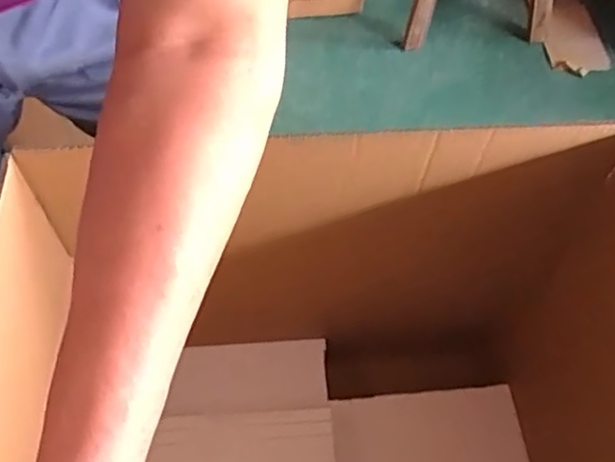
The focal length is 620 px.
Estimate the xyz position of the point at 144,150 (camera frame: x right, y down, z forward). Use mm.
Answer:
(-75, -37, 286)

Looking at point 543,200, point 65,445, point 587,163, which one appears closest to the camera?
point 65,445

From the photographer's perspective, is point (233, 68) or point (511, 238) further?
point (511, 238)

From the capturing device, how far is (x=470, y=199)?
0.826 m

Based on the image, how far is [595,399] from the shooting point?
0.742 meters

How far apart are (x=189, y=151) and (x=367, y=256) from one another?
2.188 ft

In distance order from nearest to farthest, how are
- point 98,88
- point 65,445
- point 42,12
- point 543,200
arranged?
point 65,445, point 42,12, point 98,88, point 543,200

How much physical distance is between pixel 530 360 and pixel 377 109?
62.4cm

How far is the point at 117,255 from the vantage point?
0.910ft

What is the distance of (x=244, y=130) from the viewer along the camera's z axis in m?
0.294

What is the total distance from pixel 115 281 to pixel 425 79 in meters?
1.141

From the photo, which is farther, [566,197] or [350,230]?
[350,230]

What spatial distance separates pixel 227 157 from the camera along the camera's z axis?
289mm

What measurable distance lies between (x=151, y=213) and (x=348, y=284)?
68.1cm

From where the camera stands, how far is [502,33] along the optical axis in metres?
1.358

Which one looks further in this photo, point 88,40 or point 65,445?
point 88,40

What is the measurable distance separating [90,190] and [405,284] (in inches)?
25.49

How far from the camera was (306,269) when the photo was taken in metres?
0.966

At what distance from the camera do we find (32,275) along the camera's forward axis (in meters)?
0.576

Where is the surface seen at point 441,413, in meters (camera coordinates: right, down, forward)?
(0.184, 0.249, 0.891)

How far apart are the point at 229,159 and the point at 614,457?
25.35 inches

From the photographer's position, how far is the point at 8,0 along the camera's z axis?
43.0 centimetres

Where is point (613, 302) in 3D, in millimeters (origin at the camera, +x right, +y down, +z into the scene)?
(323, 73, 673)
